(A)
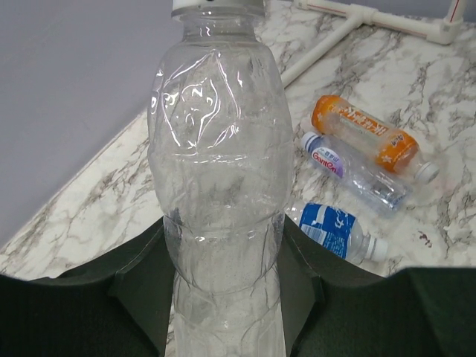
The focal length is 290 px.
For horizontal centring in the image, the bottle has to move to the left.
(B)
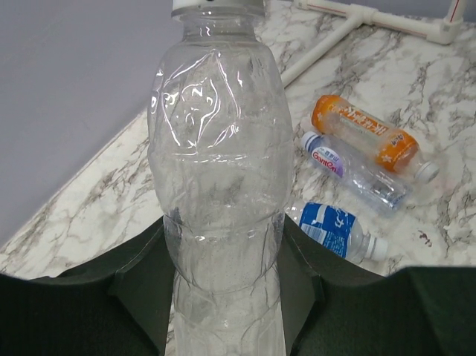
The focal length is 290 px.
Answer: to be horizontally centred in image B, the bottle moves left.
